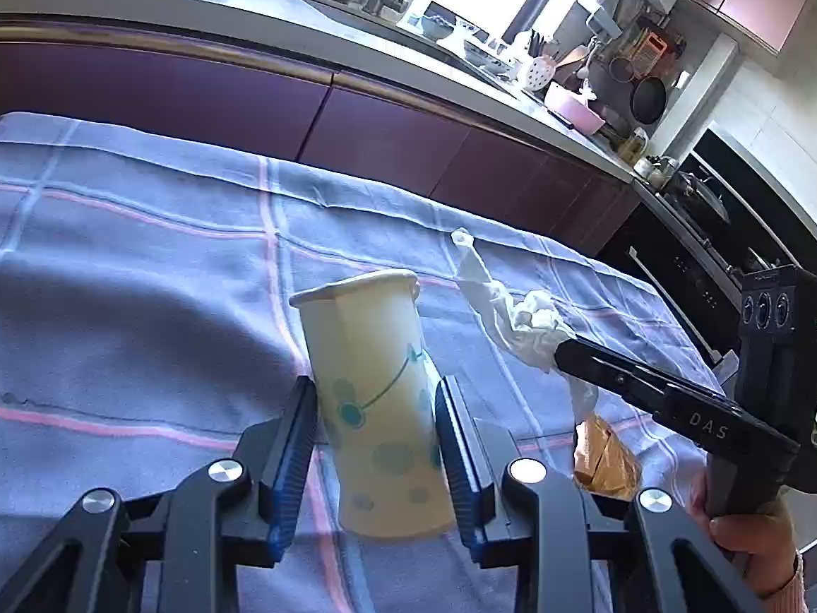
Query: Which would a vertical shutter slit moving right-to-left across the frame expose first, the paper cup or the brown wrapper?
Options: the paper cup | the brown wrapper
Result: the brown wrapper
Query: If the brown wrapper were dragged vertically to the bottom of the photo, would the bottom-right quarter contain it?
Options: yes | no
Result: yes
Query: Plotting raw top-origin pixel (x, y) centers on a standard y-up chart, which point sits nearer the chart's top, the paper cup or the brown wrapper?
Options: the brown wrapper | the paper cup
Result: the brown wrapper
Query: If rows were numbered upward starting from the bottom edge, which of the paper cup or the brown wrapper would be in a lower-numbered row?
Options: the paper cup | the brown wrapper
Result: the brown wrapper
